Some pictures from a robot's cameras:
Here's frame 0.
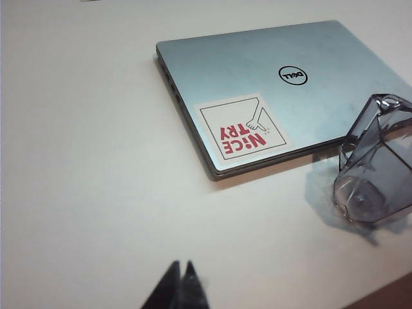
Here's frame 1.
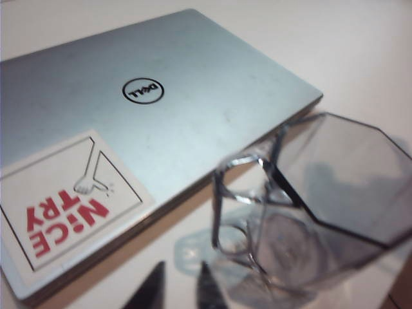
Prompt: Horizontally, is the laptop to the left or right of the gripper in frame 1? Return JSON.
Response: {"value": "left"}

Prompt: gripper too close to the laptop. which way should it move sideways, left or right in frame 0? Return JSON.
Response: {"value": "left"}

